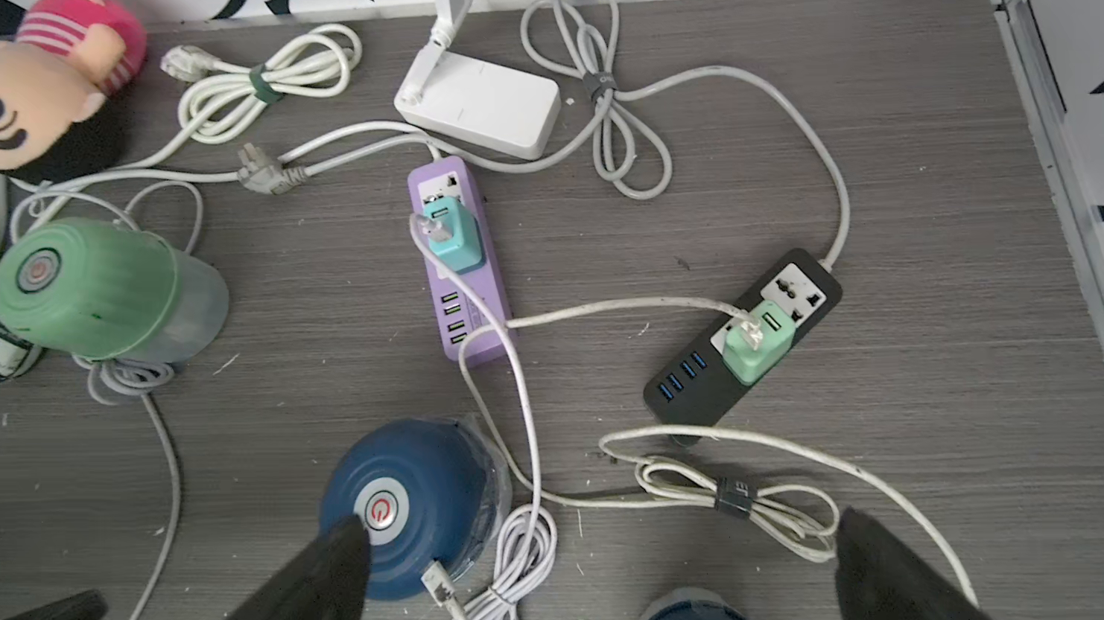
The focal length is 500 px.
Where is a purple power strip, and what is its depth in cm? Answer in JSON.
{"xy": [445, 178], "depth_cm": 41.5}
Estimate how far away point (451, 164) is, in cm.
41.8
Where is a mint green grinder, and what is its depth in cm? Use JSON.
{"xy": [97, 292], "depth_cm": 32.1}
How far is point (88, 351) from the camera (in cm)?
33.9
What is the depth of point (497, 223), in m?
0.433
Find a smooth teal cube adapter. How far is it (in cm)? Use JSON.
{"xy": [460, 249], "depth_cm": 37.1}
